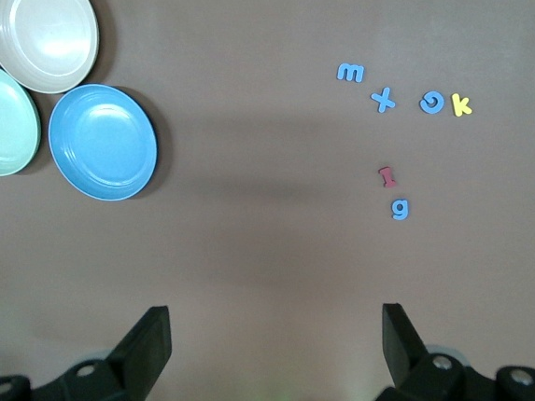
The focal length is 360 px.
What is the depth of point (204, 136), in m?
0.60
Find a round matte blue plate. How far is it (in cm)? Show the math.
Position in the image: (103, 137)
Endpoints: (60, 100), (145, 185)
Span in the image = √((145 − 60)² + (185 − 100)²) = 120 px
Actual span ≈ 19.9 cm
Depth = focal length × actual span / span in the image = 360 × 19.9 / 120 = 59.7 cm
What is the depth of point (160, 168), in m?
0.62
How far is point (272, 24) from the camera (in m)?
0.54
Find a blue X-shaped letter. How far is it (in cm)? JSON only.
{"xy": [383, 98], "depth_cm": 53.8}
